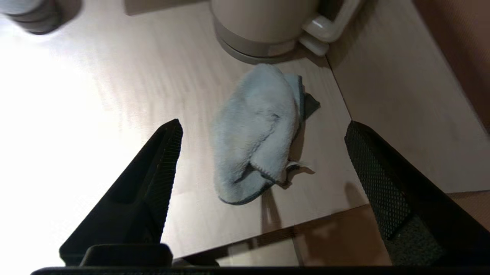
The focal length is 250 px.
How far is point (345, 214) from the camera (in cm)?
30.2
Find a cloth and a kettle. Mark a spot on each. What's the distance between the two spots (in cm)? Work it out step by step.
Cloth: at (256, 134), depth ≈ 26.9 cm
Kettle: at (268, 23), depth ≈ 28.0 cm
Offset across the image ≈ 12.8 cm
Depth offset = 28.0 - 26.9 = 1.1 cm
Distance = √(offset across the image² + depth offset²) = √(12.8² + 1.1²) = 12.8 cm
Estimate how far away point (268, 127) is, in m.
0.261
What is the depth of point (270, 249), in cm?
29.1
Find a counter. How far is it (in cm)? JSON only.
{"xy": [96, 96], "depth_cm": 33.9}
